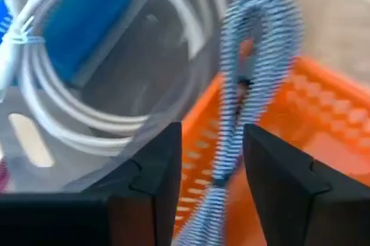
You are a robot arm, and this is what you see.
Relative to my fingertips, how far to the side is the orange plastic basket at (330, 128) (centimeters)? Right 6.4 centimeters.
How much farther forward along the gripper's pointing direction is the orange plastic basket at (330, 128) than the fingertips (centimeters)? About 3.7 centimeters.
